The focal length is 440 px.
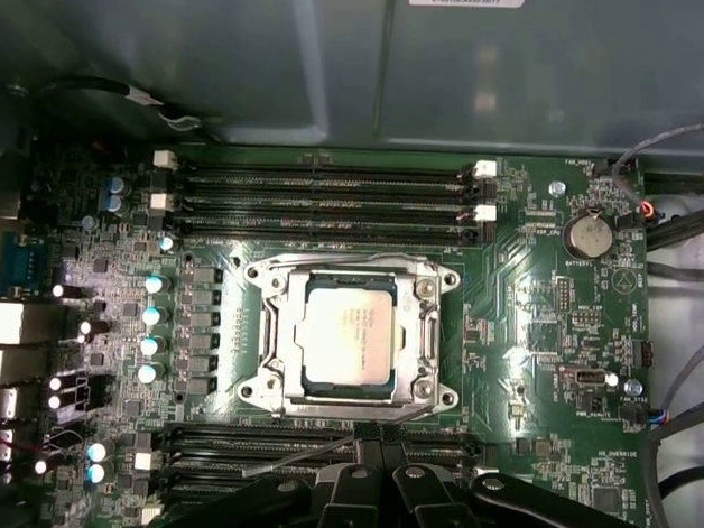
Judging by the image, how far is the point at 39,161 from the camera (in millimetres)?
219

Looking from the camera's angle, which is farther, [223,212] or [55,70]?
[223,212]

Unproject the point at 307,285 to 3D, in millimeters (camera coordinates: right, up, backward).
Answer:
(-21, -10, -207)

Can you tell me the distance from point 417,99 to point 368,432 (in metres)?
0.145

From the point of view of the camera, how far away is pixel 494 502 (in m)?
0.100

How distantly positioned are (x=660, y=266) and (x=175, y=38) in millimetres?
242

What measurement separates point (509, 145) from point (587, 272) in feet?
0.237

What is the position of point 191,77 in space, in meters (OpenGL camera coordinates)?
(-0.061, 0.070, -0.168)

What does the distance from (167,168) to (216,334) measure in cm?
8.1

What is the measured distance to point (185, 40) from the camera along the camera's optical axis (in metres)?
0.144

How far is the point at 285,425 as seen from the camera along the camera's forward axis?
0.672 ft

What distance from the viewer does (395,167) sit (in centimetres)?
21.6

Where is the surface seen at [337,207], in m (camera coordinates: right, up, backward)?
(-0.007, 0.027, -0.213)

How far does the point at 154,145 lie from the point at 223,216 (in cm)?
5.2

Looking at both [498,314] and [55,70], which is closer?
[55,70]

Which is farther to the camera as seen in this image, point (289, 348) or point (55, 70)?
point (289, 348)

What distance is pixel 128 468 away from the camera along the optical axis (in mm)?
204

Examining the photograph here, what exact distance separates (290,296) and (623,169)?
0.169 metres

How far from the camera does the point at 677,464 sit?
215 mm

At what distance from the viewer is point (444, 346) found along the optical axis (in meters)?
0.209

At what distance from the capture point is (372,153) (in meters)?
0.218
